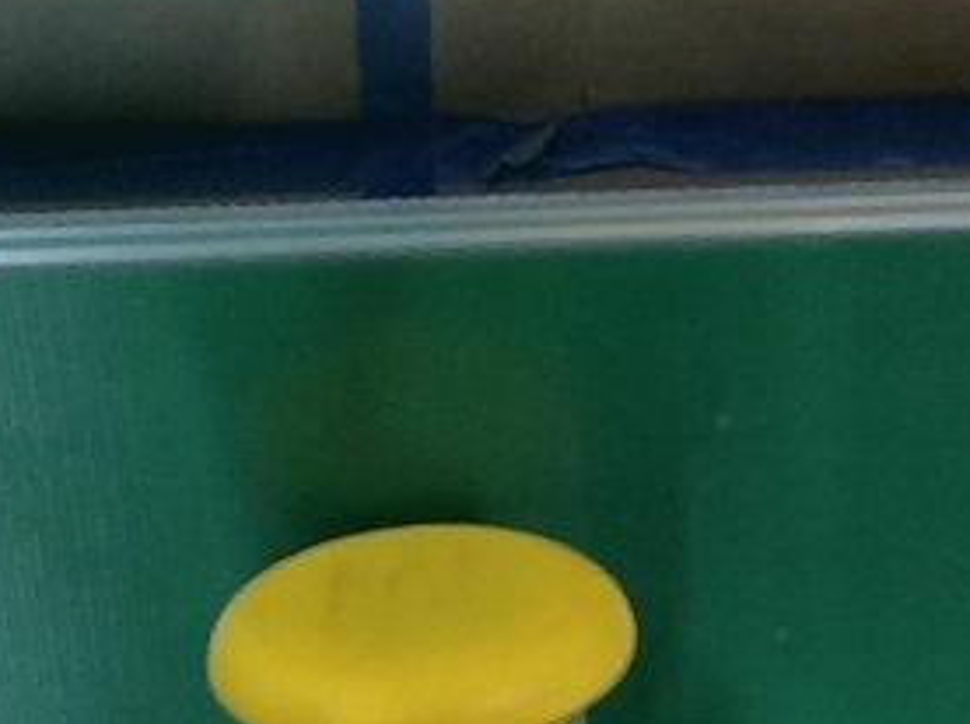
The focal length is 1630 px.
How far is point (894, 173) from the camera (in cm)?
22.1
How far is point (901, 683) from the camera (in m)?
0.176
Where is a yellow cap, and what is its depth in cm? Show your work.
Position in the image: (407, 645)
Endpoints: (211, 643), (632, 643)
Size in pixels = 632 - 211 = 421 px
True size ~ 4.1 cm
Distance = focal length * true size / size in pixels = 1630 * 4.1 / 421 = 15.9 cm
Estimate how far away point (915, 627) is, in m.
0.174
